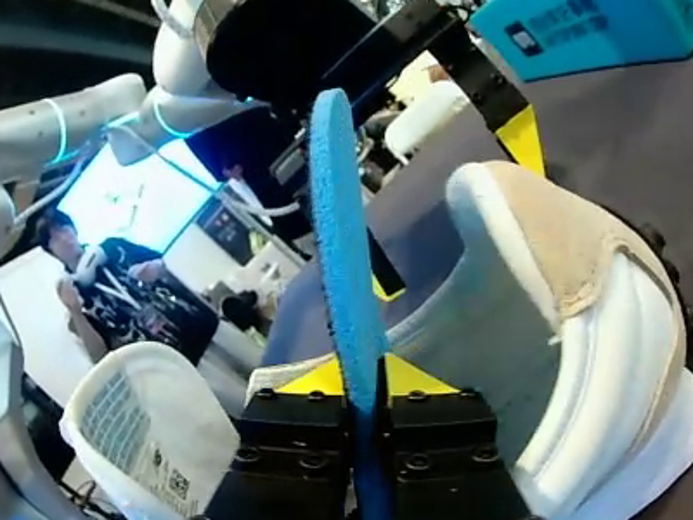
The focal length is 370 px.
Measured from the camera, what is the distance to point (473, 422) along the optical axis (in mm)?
75

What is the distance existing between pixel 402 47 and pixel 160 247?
6.038 ft

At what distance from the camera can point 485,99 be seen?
0.138 meters

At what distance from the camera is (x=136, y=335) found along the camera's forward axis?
139.5 cm

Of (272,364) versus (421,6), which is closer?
(421,6)

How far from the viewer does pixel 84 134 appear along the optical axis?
1.474ft

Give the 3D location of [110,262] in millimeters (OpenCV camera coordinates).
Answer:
(-1082, 40, 1420)

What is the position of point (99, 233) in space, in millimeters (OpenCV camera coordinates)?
(-1321, -105, 1624)

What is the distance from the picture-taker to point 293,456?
2.92 inches

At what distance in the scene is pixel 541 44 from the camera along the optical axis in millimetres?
369

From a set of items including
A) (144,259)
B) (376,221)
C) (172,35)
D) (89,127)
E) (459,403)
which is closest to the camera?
(459,403)

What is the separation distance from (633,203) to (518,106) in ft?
0.395

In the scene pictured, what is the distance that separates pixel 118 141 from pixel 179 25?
413 millimetres

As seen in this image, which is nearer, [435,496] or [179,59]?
[435,496]

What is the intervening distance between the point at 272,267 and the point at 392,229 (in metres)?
4.106

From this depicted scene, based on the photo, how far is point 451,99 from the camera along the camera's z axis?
1.506 metres

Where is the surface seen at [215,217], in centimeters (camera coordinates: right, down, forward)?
(-173.3, -53.1, 458.9)

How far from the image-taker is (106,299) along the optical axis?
1.395m

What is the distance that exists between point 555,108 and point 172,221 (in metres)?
1.767

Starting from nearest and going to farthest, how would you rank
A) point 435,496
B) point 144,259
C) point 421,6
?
point 435,496 < point 421,6 < point 144,259

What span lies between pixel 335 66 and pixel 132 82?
0.573 metres

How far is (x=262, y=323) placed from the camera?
381.8 cm

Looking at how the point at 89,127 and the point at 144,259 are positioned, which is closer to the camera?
the point at 89,127
